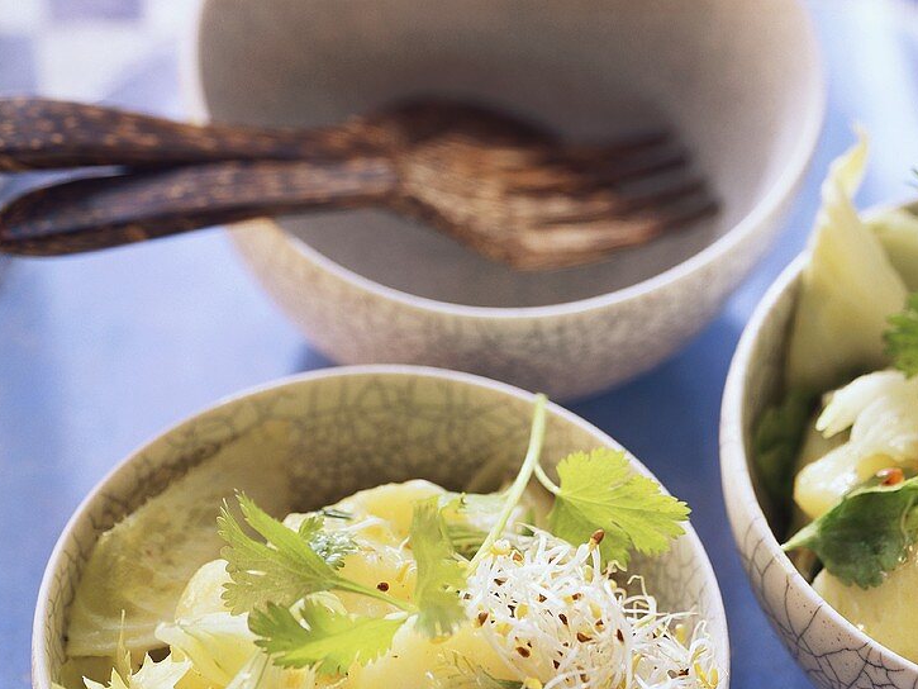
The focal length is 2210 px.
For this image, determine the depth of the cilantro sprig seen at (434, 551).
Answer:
433 millimetres
